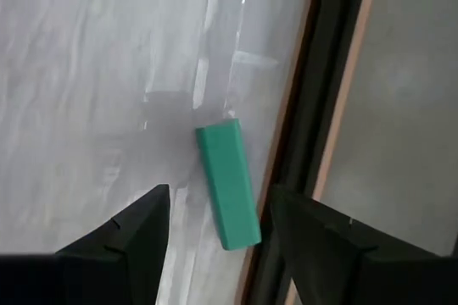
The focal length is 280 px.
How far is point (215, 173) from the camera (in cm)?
16.6
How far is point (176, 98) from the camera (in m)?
0.173
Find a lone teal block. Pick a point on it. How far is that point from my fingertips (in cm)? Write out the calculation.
Where the fingertips would meet: at (217, 199), depth: about 10.9 cm
Lone teal block: at (229, 184), depth: about 16.6 cm
Ahead = object depth - fingertip depth = 16.6 - 10.9 = 5.7 cm
Right of the fingertips: about 1.3 cm
Down from the fingertips: about 0.0 cm
Total distance = sqrt(ahead^2 + right^2 + down^2) = sqrt(5.7^2 + 1.3^2 + 0.0^2) = 5.8 cm
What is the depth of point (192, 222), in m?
0.185
